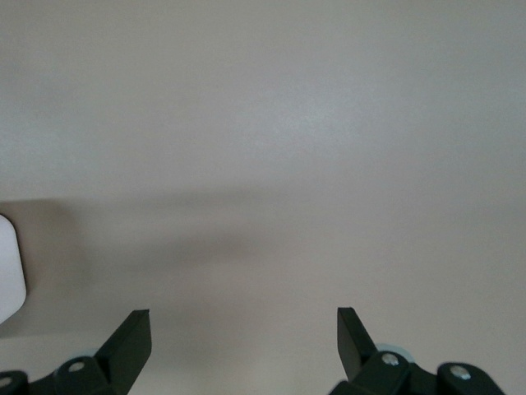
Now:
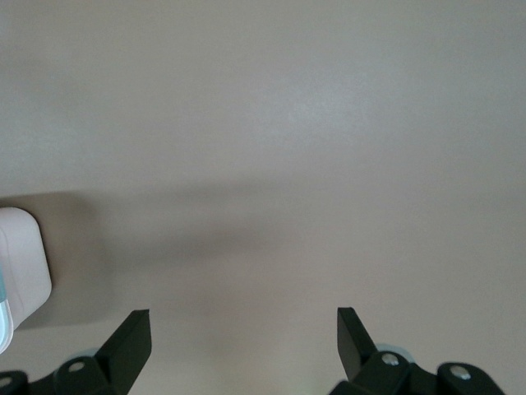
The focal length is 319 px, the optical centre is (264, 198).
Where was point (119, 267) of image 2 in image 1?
[98, 275]
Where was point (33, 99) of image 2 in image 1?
[15, 102]
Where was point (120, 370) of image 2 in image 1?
on the gripper
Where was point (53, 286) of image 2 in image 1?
[28, 294]
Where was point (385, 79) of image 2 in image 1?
[367, 95]
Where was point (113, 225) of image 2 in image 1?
[94, 233]
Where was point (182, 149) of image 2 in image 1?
[166, 158]
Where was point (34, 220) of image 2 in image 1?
[11, 225]
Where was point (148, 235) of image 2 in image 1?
[129, 244]
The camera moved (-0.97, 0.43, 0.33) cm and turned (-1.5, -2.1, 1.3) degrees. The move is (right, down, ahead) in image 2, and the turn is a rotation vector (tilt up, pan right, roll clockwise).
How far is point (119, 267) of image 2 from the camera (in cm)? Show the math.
Same point in image 1: (98, 275)
Lens distortion: small
With the camera's turn undone = (98, 275) rotated by (1.5, 2.1, -1.3) degrees = (115, 268)
Disparity in x = 115 − 119 = -4 px, too small to triangulate
Depth by eye ≈ 60.5 cm
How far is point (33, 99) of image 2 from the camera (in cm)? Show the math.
Same point in image 1: (15, 102)
Lens distortion: small
With the camera's turn undone = (15, 102) rotated by (1.5, 2.1, -1.3) degrees = (29, 101)
Disparity in x = 29 − 33 = -4 px, too small to triangulate
Depth by eye ≈ 55.3 cm
